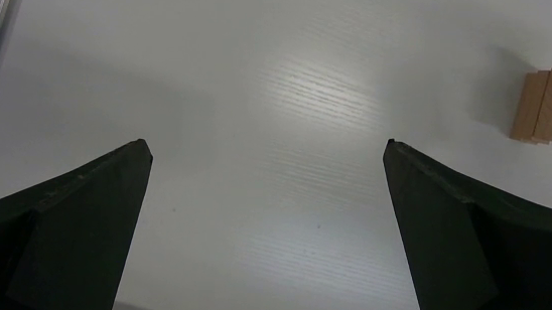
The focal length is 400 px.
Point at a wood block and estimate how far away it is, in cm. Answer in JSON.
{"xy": [535, 85], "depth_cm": 41.4}
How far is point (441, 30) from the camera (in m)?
0.403
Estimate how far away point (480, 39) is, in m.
0.414
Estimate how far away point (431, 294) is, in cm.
10.3
